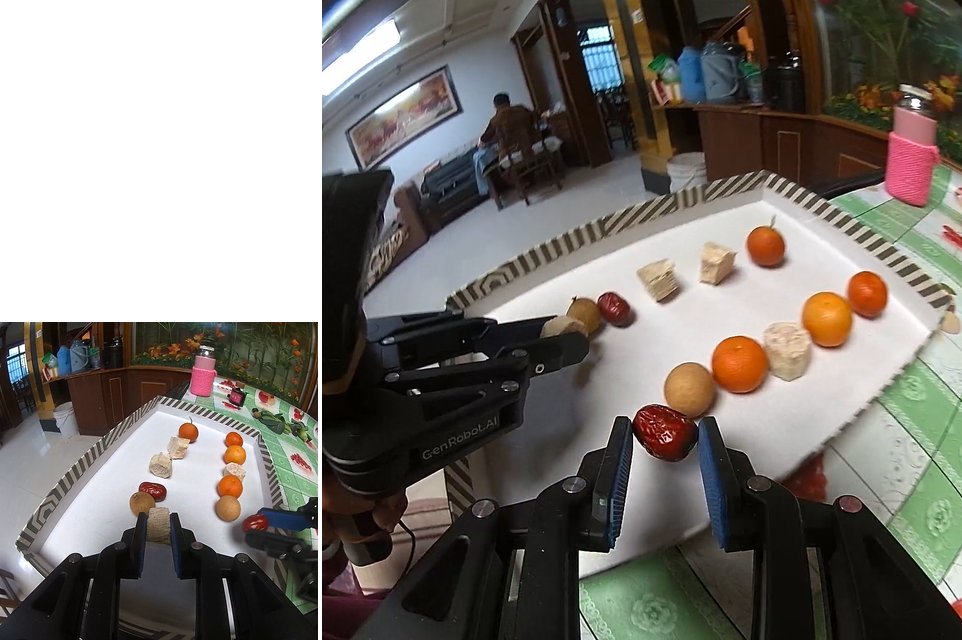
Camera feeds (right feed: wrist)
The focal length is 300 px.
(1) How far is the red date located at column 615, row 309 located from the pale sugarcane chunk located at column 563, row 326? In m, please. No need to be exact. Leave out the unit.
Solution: 0.04
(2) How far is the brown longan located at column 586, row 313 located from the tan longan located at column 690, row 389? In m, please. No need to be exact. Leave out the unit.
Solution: 0.09
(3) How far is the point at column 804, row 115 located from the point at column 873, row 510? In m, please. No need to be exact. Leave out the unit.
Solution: 1.44
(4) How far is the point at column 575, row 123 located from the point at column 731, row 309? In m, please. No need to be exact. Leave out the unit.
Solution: 3.69
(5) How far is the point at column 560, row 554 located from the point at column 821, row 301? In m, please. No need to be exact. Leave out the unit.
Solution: 0.18
